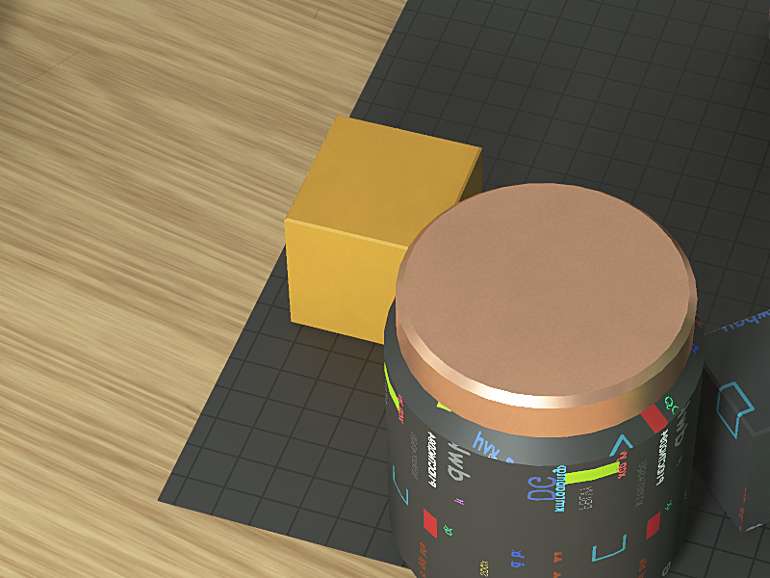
Input: Looking at this photo, is the surface at (45, 346) or the jar at (542, 389) farther from where the picture was taken?
Output: The surface at (45, 346).
Input: what's the real distance the cube at (368, 220) to the surface at (45, 346)
Output: 0.105 metres.
Input: Between the surface at (120, 108) and the surface at (636, 294), which is nearer the lens?
Output: The surface at (636, 294).
Input: Checking: how far is the cube at (368, 220) from my camera right now?
Output: 0.744 metres.
